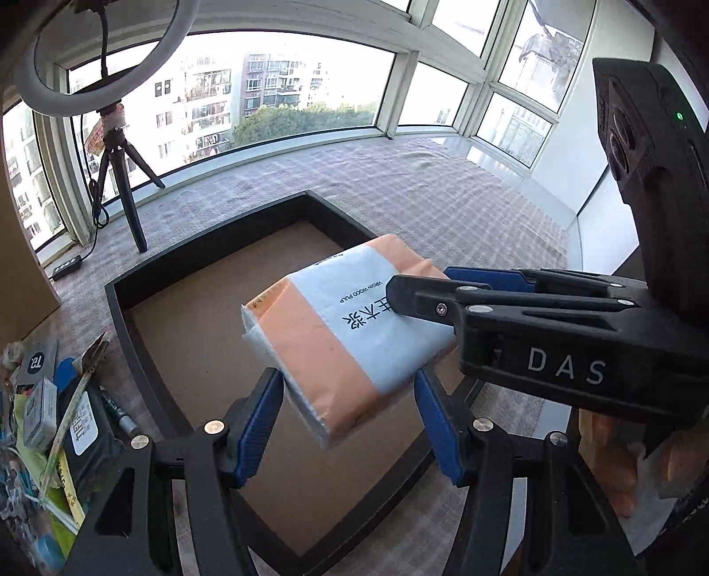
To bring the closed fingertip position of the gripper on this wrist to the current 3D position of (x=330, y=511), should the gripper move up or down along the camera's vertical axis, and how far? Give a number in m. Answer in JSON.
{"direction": "down", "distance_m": 0.150}

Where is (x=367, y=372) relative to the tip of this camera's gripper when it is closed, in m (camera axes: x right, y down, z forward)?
(0.007, -0.007, -0.027)

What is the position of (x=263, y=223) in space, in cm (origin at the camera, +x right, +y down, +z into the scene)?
(-12.1, -10.8, 35.7)

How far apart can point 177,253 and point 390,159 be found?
0.590 metres

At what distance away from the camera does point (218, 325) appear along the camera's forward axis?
0.274 m

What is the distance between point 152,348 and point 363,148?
696mm

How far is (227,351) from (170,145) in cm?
43.0

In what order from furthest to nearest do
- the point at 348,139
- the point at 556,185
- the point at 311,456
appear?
1. the point at 556,185
2. the point at 348,139
3. the point at 311,456

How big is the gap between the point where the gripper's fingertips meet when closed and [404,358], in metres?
0.032

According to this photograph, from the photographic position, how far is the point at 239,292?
1.003 feet

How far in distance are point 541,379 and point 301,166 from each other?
596 mm

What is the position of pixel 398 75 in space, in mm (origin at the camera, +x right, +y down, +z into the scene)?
(146, -690, 613)

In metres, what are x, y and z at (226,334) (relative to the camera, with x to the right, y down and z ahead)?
(-0.132, 0.036, 0.269)

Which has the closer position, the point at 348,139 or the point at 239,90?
the point at 239,90

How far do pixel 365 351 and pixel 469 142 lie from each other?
143.5 cm

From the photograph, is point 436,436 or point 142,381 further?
point 142,381

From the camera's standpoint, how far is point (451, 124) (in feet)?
3.740

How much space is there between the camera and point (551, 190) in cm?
101.8

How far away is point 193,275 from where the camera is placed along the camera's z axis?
0.306m

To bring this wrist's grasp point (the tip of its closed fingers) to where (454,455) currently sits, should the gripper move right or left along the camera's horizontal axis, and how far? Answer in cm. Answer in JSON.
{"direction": "right", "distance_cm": 2.9}

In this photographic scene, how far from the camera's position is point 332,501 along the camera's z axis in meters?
0.192

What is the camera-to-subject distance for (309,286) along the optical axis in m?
0.127

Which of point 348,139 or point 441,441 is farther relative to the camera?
point 348,139

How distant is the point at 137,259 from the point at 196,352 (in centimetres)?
19.3

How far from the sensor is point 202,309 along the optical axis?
28.1cm

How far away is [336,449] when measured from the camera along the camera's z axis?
0.223 meters

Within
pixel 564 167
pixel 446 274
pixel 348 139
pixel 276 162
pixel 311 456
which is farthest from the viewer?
pixel 564 167
